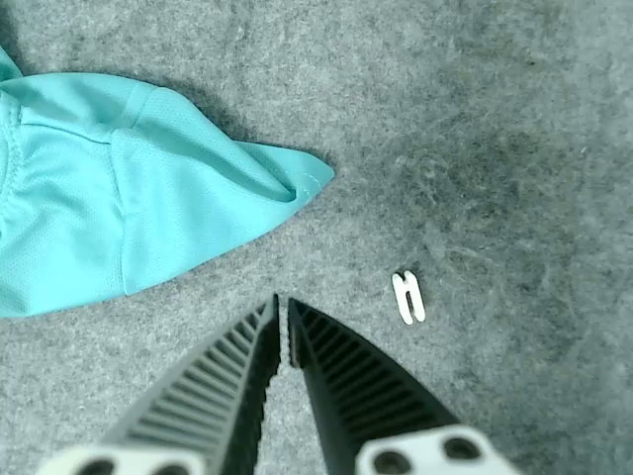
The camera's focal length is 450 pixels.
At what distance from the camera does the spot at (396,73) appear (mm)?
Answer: 179 mm.
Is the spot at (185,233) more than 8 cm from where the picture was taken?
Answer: Yes.
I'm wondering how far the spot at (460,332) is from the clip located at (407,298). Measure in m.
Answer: 0.026 m.
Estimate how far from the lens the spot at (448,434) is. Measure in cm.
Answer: 7.7 cm.
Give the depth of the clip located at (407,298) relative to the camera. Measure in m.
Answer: 0.187 m.
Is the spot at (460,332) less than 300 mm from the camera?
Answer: Yes.
